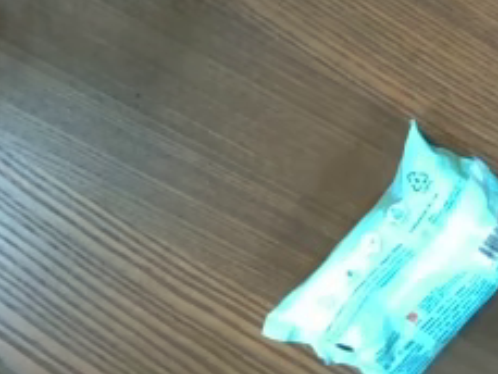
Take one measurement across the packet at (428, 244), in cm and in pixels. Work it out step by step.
Physical size ≈ 12.2 cm
Endpoints: (340, 364), (487, 166)
Size in the image = √((487 − 340)² + (364 − 166)²) = 247 px
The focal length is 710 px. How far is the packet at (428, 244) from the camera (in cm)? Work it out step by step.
Distance from the camera = focal length × physical size / size in the image = 710 × 12.2 / 247 = 35.1 cm
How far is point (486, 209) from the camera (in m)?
0.323
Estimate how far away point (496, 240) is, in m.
0.323
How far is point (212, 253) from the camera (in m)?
0.363
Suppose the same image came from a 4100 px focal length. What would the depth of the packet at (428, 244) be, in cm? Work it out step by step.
Distance from the camera = focal length × physical size / size in the image = 4100 × 12.2 / 247 = 202.5 cm
